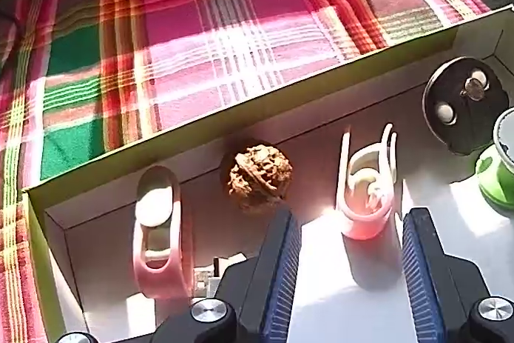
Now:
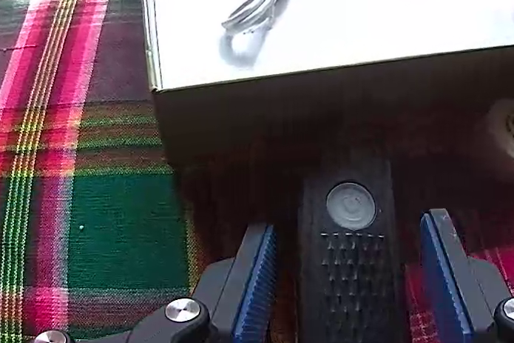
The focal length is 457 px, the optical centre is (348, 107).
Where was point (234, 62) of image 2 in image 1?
out of view
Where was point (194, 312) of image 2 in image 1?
on the gripper
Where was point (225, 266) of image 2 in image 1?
on the gripper
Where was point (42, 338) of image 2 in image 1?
on the gripper
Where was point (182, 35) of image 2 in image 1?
out of view
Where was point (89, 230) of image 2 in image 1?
out of view
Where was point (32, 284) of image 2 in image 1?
out of view
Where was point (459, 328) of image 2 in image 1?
on the gripper
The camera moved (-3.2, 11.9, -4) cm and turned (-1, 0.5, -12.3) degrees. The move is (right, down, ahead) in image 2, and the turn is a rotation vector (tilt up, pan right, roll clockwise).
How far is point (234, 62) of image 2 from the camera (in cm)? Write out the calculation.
Same point in image 1: out of view, so can't triangulate
Estimated depth ≈ 16.1 cm
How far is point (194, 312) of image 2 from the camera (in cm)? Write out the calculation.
Same point in image 1: it moves with the camera, so can't triangulate
Estimated depth ≈ 7.7 cm
